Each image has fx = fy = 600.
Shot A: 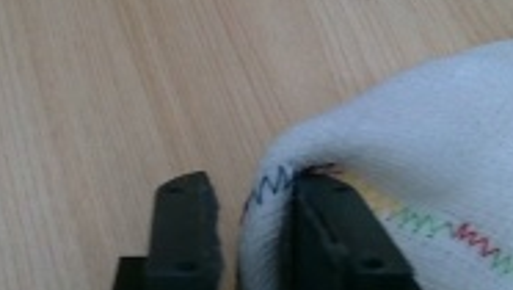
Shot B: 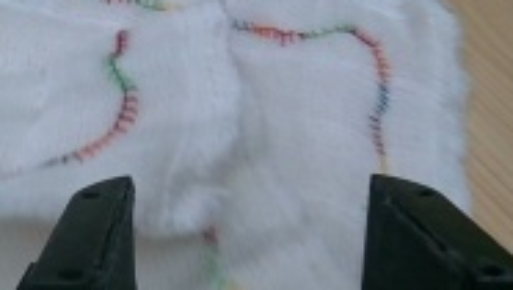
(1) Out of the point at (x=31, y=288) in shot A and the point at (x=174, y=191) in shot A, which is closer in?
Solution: point at (x=174, y=191) in shot A
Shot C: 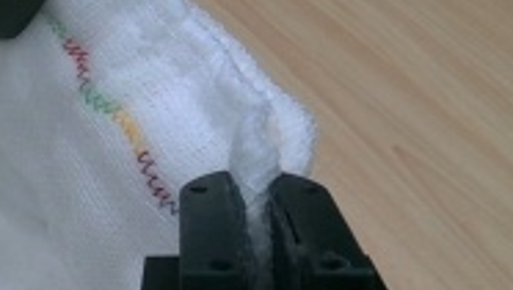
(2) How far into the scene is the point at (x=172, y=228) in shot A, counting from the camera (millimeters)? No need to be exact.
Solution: 84
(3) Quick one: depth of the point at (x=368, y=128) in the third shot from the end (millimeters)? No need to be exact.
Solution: 117
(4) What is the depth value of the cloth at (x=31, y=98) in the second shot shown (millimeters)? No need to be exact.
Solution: 166
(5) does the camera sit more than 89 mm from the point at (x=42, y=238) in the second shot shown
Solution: Yep.
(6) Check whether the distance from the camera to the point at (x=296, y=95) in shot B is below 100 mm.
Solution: Nope.
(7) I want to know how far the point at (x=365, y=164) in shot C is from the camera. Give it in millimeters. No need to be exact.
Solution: 266
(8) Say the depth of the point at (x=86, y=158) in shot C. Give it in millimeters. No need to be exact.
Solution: 121
